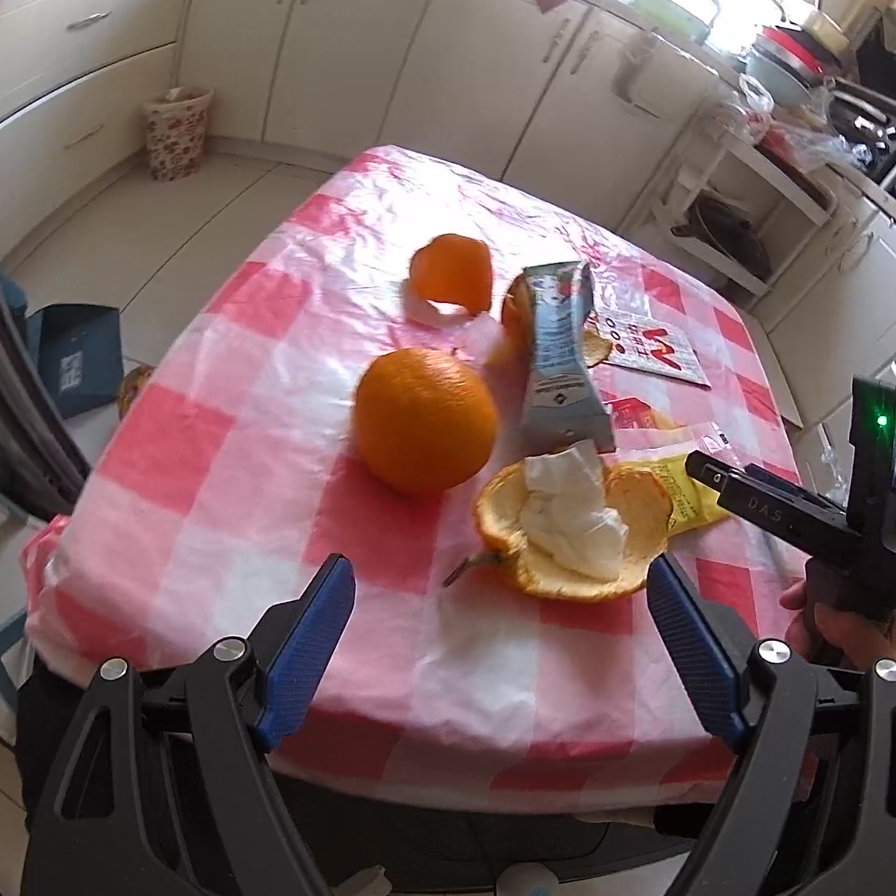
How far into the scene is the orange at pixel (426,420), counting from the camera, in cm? 18.7 cm.
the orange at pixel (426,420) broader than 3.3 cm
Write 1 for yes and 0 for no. 1
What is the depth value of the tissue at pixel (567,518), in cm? 21.1 cm.
